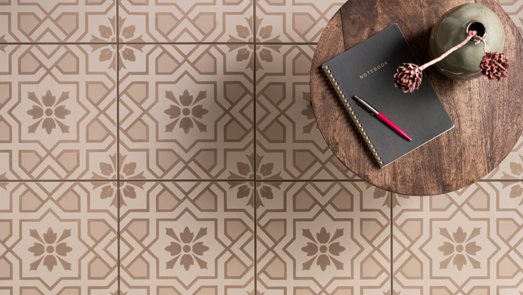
How far apart are the spiral binding seen at <352, 116> and the pen seen at <380, 116> in real space, point to point, in centimetres? Tell me briefly. 4.9 cm or so.
How far apart are the black notebook seen at <385, 97> and the red pen barrel seen at <392, 125> in real space, point to point, in centimetres? Tell me briefly. 5.3 cm or so.
How far apart are the surface at <433, 84> and the dried flower stem seen at <449, 51> in real space, point to point, in centimetres? Tell me briefly. 8.6 cm or so.
